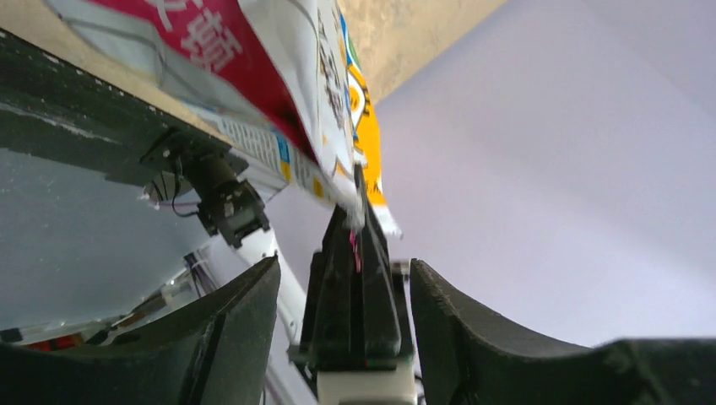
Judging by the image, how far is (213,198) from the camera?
1.709 feet

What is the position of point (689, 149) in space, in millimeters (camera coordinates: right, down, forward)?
(627, -108, 690)

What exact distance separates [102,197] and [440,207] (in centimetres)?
58.9

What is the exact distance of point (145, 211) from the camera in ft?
1.935

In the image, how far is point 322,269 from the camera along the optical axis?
0.271m

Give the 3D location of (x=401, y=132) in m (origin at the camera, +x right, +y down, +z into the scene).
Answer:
(0.084, -0.163, 0.806)

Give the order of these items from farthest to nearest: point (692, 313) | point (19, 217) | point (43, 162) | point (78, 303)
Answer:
point (78, 303)
point (692, 313)
point (19, 217)
point (43, 162)

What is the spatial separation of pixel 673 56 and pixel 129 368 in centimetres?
93.4

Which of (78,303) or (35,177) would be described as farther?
(78,303)

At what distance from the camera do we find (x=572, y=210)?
71.7cm

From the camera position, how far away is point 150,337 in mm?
71

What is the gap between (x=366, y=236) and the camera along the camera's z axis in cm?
23.8

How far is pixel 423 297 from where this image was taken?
0.117m

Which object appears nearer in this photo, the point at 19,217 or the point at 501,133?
the point at 19,217

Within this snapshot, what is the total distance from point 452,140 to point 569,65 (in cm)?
28.7

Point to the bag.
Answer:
(287, 76)

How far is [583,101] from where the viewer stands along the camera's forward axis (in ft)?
2.428

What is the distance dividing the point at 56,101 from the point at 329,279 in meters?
0.335
